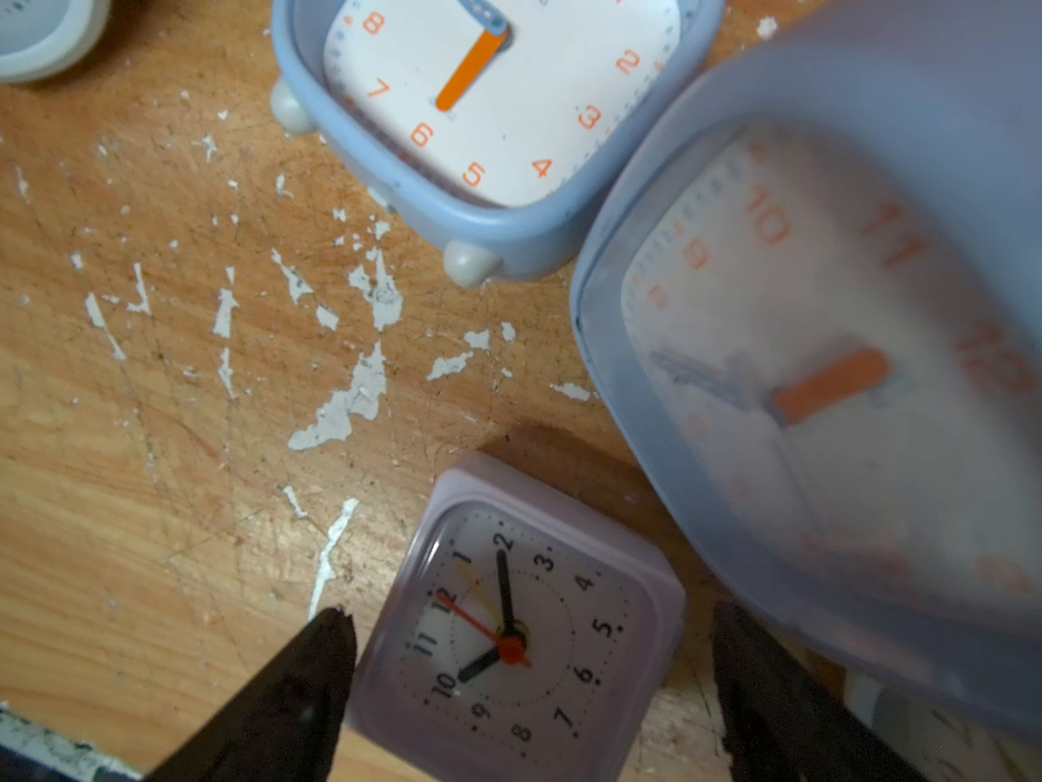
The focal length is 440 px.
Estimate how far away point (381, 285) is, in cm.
13.5
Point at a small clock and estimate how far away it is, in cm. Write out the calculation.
Pixel: (527, 633)
Opposite edges: (394, 585), (648, 702)
Apparent size = √((648 − 394)² + (702 − 585)²) = 280 px
Real size ≈ 6.1 cm
Distance = focal length × real size ÷ apparent size = 440 × 6.1 ÷ 280 = 9.6 cm
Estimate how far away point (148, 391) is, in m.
0.136
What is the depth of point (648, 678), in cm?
9.6
